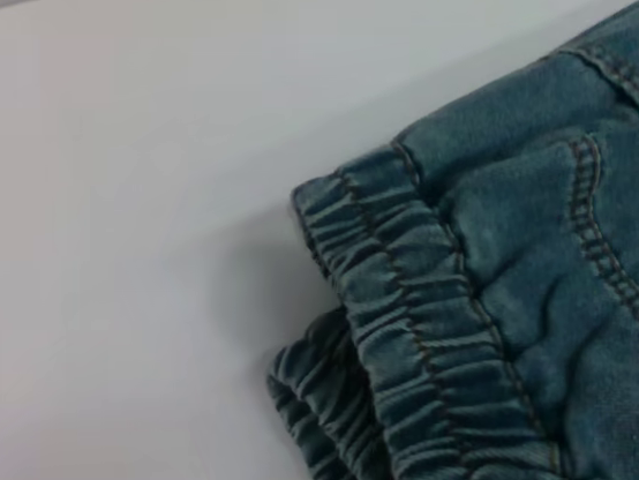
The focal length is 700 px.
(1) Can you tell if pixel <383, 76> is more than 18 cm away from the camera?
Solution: Yes
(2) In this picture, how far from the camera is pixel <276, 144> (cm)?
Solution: 28.1
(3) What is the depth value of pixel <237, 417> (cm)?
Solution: 23.3
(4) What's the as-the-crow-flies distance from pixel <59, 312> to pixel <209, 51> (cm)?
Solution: 12.8
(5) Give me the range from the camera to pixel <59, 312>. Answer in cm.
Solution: 24.7
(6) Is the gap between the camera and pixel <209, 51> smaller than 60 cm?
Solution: Yes
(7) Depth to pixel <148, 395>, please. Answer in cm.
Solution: 23.4
